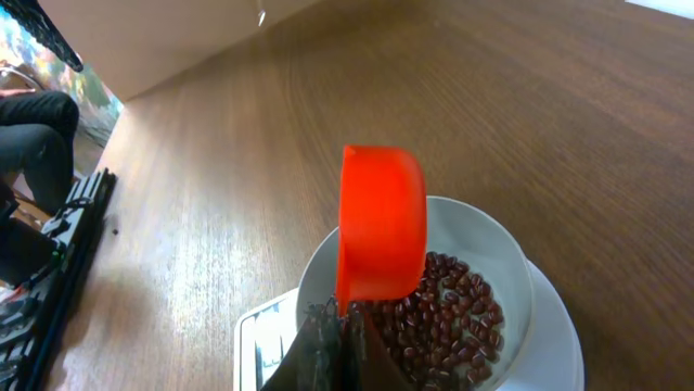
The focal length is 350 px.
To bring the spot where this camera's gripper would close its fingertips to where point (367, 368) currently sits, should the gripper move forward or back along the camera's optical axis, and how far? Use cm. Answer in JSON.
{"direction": "back", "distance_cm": 3.2}

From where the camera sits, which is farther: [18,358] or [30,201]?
[30,201]

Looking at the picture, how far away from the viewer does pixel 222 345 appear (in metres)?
0.295

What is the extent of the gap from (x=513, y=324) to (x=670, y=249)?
0.135m

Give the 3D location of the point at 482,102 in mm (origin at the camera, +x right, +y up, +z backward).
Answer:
(152, 101, -386)

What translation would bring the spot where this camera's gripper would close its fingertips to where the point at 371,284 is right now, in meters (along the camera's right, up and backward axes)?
(0.008, 0.010, -0.003)

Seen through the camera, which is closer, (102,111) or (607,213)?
(607,213)

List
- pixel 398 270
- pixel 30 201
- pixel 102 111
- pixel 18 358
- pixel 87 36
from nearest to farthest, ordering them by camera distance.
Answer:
pixel 398 270
pixel 18 358
pixel 87 36
pixel 30 201
pixel 102 111

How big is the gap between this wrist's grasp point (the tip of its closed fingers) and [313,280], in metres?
0.115

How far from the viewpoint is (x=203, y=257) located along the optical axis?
0.377 metres

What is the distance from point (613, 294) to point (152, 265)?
0.429 meters

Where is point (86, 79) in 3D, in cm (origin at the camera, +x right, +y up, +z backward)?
(-171.1, 76.3, -231.3)

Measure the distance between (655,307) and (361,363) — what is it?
0.234 meters

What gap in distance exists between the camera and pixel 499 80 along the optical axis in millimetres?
400

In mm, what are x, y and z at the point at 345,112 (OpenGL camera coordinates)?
(2, 110, -469)

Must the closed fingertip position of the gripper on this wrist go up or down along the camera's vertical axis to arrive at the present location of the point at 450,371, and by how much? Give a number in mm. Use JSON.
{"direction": "down", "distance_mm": 56}

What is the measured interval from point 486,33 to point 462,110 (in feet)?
0.555

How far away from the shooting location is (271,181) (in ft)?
1.394

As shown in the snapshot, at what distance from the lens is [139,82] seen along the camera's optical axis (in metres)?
0.844

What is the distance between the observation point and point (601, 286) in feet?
0.736

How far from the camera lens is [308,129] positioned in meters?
0.473

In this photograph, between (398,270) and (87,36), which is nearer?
(398,270)

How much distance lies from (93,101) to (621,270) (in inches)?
115.94

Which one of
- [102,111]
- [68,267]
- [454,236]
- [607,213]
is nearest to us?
[454,236]

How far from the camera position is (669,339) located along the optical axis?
195 mm

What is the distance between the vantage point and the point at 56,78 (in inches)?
86.65

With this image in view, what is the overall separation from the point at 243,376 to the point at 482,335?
0.170 meters
